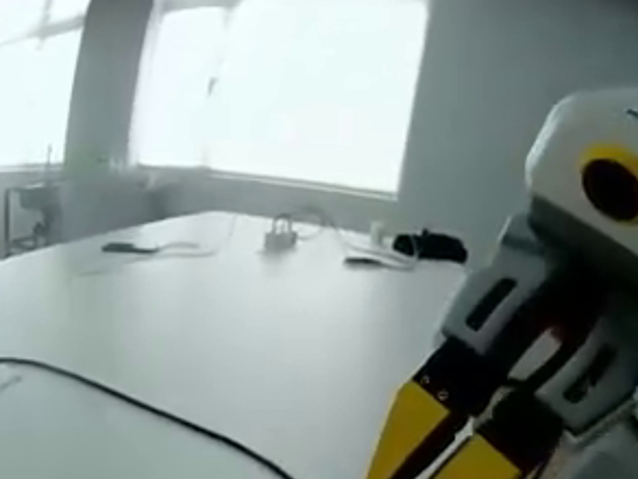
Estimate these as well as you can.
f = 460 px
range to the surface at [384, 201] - 2.44 m
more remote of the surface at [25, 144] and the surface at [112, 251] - the surface at [25, 144]
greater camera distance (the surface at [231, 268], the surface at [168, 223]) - the surface at [168, 223]
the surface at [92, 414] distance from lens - 0.45 m
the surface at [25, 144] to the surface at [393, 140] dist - 3.03 m
